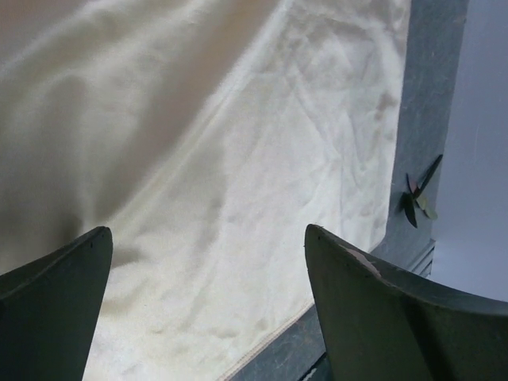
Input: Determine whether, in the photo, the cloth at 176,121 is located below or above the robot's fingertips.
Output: above
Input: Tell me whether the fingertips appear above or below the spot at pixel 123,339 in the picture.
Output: above
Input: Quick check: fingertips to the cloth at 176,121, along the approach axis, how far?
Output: 0.064 m
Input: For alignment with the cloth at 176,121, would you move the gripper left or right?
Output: left
